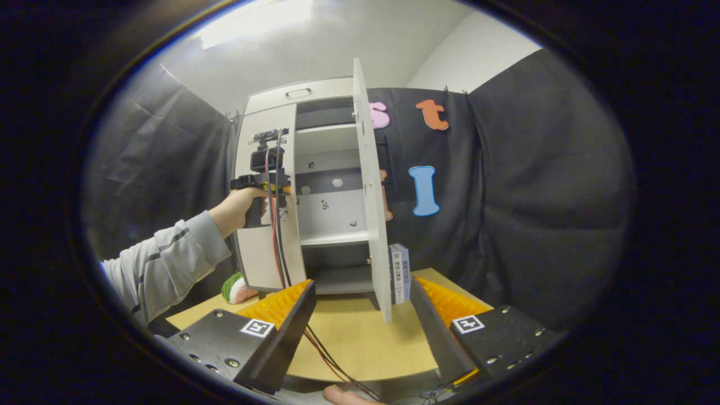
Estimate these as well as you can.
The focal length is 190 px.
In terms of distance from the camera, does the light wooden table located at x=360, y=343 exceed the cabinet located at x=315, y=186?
no
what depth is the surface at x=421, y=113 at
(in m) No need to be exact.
0.93 m
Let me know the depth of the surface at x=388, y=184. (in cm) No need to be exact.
95 cm
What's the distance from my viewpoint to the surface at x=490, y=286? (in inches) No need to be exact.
33 in
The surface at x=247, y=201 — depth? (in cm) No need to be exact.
29 cm
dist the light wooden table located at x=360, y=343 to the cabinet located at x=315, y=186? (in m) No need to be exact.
0.78 m
